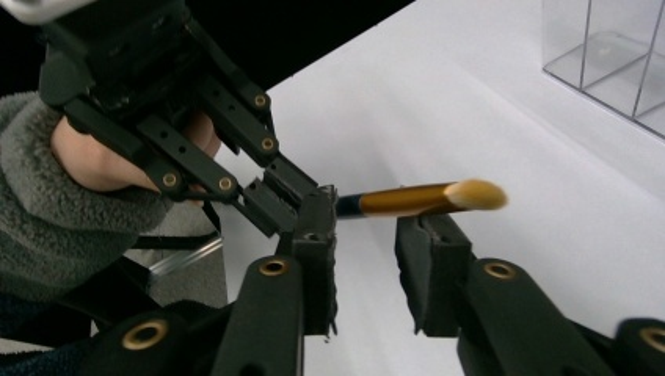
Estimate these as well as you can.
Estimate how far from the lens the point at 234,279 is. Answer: Approx. 27.6 centimeters.
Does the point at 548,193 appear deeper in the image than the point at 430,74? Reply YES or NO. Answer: NO.
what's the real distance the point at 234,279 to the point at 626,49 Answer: Approx. 30.0 centimeters.
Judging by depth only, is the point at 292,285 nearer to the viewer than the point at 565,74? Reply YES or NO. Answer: YES.
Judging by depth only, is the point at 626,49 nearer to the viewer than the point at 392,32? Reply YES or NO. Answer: YES.
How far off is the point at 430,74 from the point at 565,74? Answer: Approx. 11.4 centimeters.
